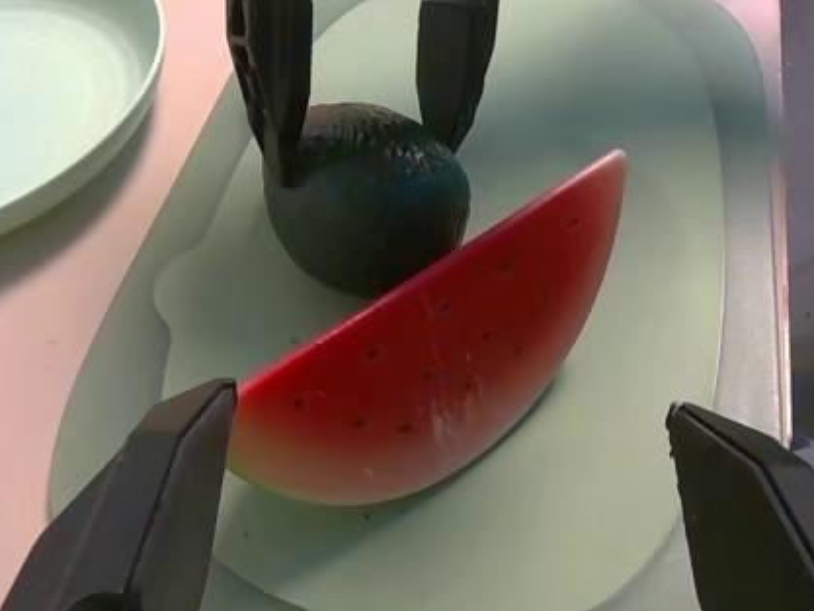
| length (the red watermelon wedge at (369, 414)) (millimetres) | 107 |
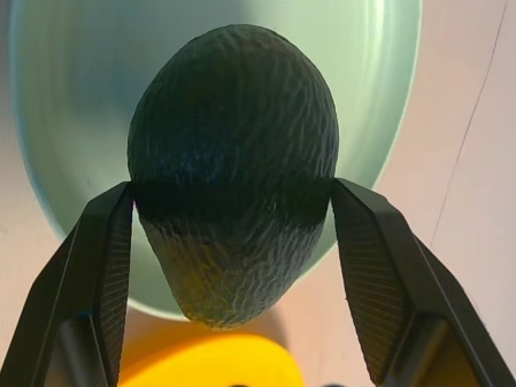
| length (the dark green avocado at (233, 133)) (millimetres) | 82 |
